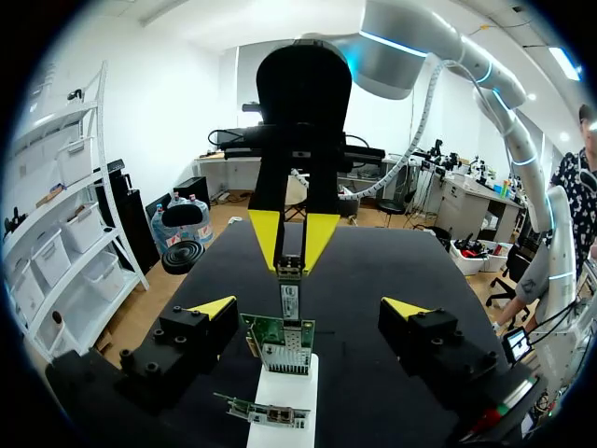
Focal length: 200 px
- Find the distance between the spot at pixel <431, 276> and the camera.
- 39.7 centimetres.
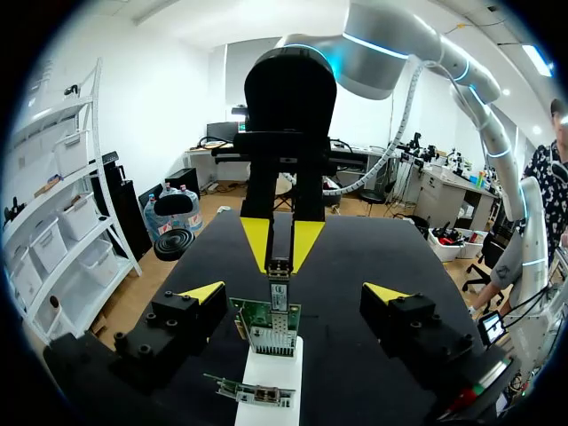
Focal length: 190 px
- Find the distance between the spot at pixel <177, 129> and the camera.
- 205.2 centimetres.
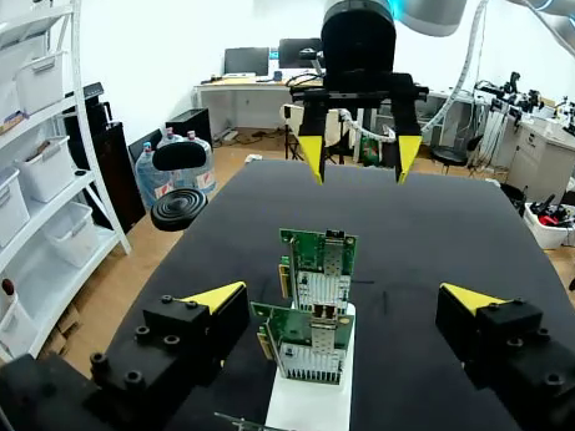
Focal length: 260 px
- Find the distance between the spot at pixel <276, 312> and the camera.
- 16.0 centimetres.
